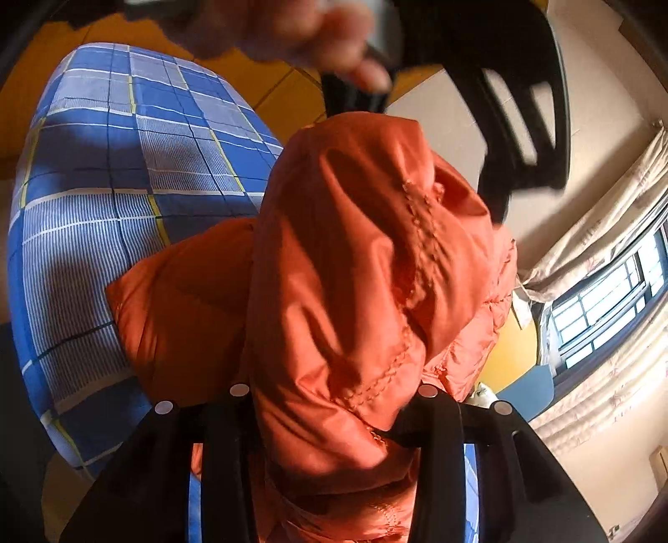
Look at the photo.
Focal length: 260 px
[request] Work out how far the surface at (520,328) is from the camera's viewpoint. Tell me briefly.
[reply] Approximately 40.2 in.
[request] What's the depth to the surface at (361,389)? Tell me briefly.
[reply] It's 2.6 in away.
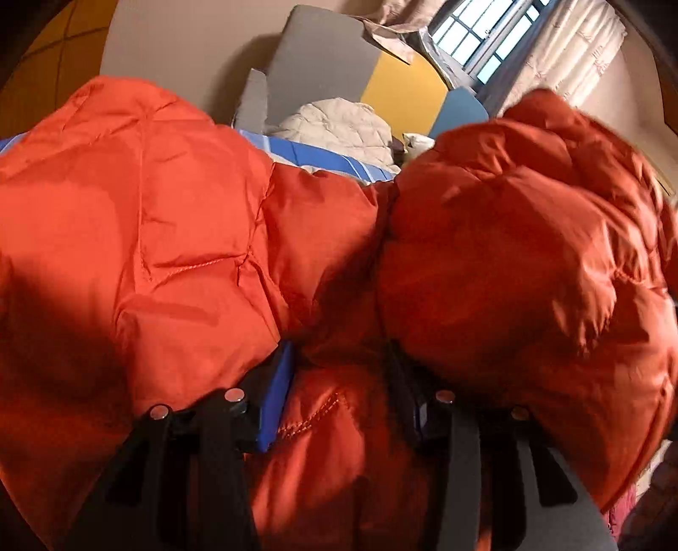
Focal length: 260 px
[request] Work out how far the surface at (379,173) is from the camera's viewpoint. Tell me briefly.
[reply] Approximately 17.1 in.
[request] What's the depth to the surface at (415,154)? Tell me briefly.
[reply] It's 32.9 in away.
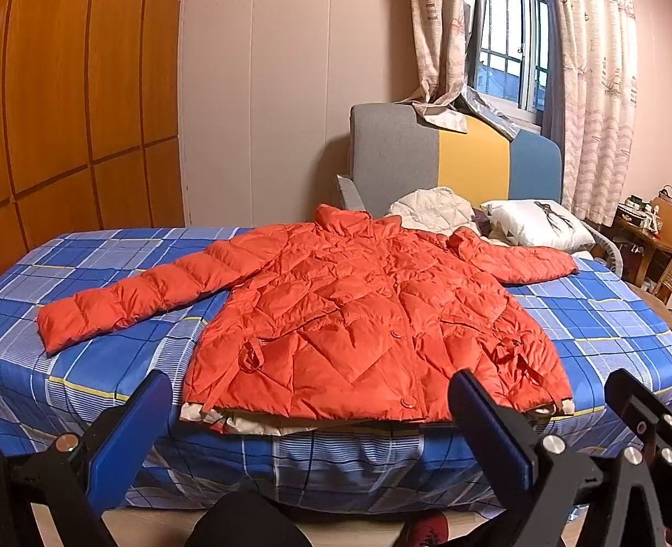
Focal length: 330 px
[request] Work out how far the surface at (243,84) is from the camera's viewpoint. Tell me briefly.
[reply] Approximately 59.3 in.
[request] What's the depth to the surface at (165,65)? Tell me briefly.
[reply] It's 50.2 in away.
